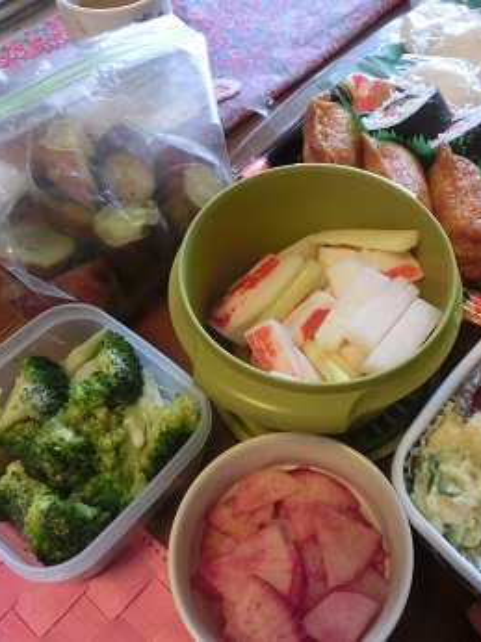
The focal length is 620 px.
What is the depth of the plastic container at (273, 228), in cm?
36.2
